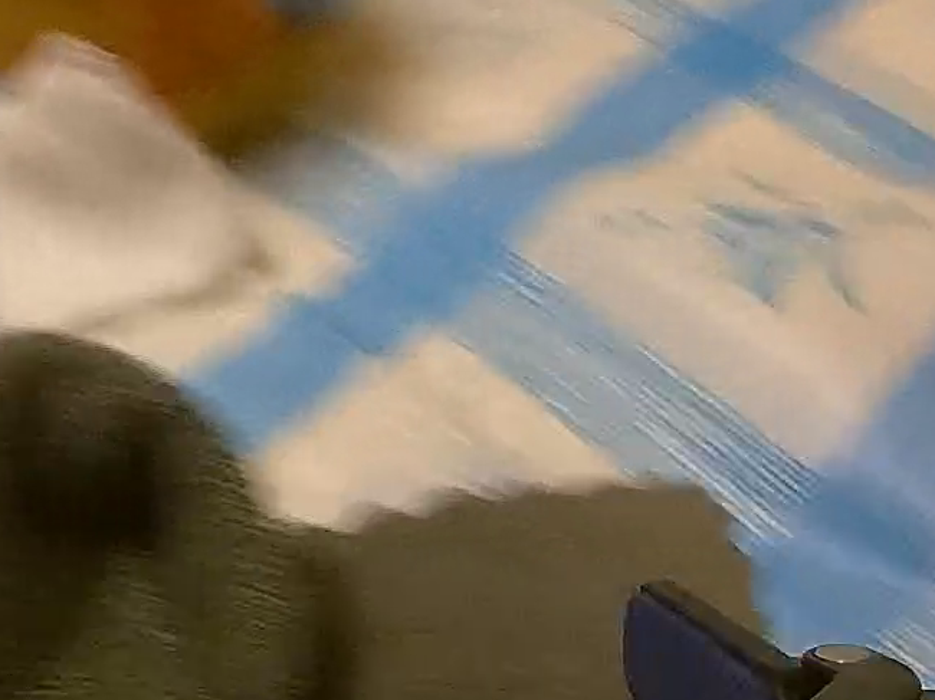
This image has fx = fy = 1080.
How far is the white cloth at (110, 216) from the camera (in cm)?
26.2
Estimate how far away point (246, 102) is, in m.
0.28
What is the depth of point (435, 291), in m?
0.24
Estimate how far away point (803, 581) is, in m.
0.18
